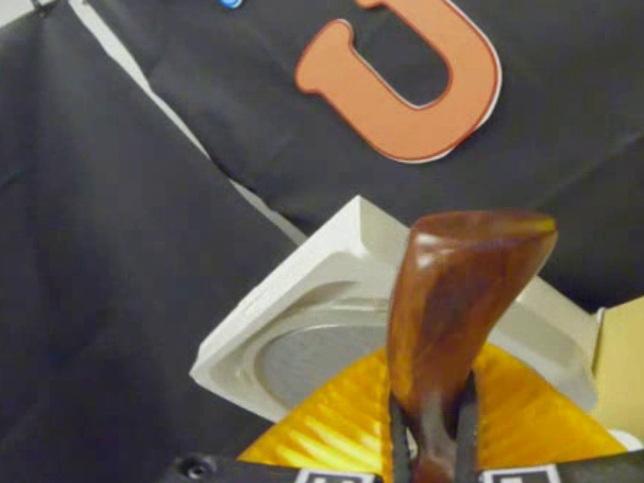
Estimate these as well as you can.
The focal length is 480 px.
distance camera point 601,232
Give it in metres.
0.514 m
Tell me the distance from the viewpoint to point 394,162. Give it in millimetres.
647 mm
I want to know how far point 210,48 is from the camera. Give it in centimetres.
75.4 cm
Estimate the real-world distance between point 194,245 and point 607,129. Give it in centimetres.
70.5 cm
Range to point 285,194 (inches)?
32.3 in
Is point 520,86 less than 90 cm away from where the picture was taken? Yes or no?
yes
